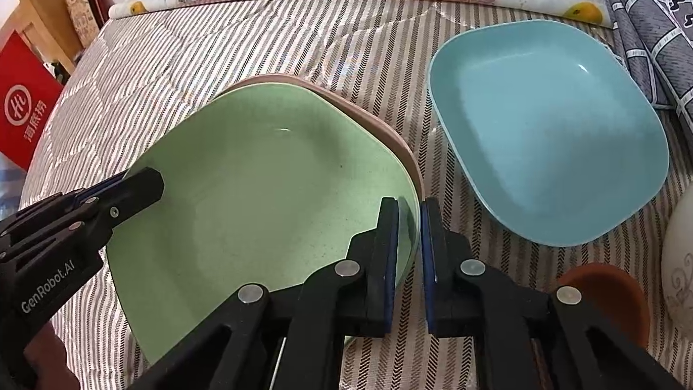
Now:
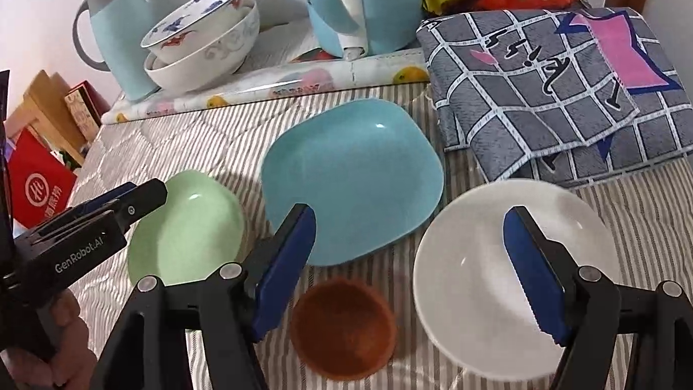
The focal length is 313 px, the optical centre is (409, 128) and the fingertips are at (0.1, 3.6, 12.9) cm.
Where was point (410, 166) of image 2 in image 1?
[625, 120]
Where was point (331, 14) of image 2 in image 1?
out of view
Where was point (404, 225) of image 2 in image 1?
[639, 191]
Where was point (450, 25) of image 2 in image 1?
out of view
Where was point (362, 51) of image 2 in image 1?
out of view
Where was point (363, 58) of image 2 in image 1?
out of view
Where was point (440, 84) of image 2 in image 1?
[637, 31]
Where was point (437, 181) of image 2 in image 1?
[661, 144]
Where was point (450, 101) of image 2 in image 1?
[658, 53]
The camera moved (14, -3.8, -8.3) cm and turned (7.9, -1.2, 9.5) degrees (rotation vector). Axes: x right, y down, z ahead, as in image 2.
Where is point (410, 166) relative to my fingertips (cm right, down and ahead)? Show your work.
Match in image 1: (625, 120)
Lens distortion: too large to triangulate
Estimated depth ~ 25.6 cm
Right of the camera = (x - centre x) * depth / focal length = (410 - 409) * 25.6 / 313 = 0.1 cm
Down from the camera = (y - centre y) * depth / focal length = (166 - 128) * 25.6 / 313 = 3.1 cm
Offset = (right, down, depth) - fingertips = (0.1, 3.1, 25.6) - (0.1, 3.6, 12.9) = (0.0, -0.5, 12.7) cm
Between the fingers? no
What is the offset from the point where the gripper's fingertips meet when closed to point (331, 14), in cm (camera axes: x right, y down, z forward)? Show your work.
Match in image 1: out of view, so can't triangulate
Estimated depth ~ 26.5 cm
Right of the camera ~ -7.1 cm
Down from the camera ~ -10.4 cm
Offset = (right, down, depth) - fingertips = (-7.1, -10.4, 26.5) - (0.1, 3.6, 12.9) = (-7.2, -14.0, 13.6) cm
Between the fingers? no
